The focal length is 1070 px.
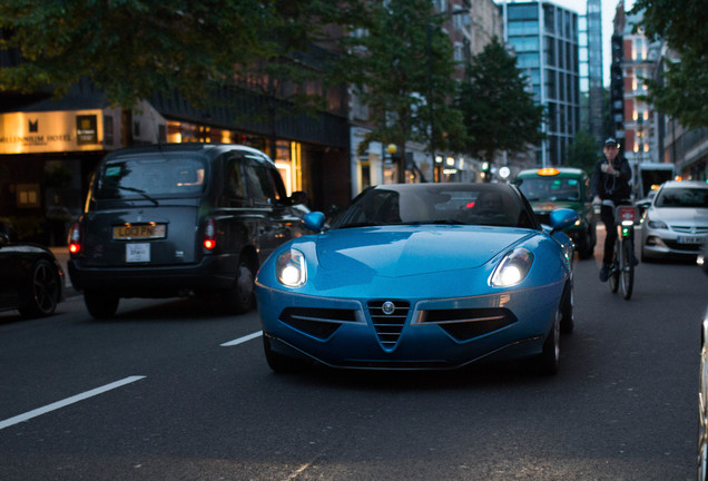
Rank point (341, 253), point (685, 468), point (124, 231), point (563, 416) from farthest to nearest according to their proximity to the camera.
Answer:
1. point (124, 231)
2. point (341, 253)
3. point (563, 416)
4. point (685, 468)

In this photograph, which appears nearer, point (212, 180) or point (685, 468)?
point (685, 468)

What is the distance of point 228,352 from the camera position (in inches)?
312

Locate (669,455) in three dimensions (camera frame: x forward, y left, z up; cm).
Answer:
(442, -130, -89)

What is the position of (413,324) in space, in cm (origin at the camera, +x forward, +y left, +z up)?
(586, -33, -46)

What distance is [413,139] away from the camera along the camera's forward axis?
47688 millimetres

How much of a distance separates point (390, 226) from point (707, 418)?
419 cm

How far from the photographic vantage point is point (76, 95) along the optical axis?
25625 millimetres

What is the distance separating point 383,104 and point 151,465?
141ft

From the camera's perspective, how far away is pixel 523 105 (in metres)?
65.1

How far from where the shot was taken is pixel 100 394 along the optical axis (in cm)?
625

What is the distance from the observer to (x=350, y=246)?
661 centimetres

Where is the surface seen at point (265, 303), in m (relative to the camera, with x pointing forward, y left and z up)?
(6.41, 0.53, -0.38)

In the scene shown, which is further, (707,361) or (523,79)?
(523,79)

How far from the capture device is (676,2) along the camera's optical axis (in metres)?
19.6

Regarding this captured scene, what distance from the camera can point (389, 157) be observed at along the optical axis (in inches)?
1759

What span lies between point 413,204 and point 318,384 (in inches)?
72.3

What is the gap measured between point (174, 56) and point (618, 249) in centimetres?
915

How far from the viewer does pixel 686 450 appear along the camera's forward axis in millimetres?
4508

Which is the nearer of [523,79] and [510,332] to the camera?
[510,332]

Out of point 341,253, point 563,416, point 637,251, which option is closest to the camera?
point 563,416

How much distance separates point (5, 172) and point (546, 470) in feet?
82.4

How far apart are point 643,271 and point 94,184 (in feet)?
29.1
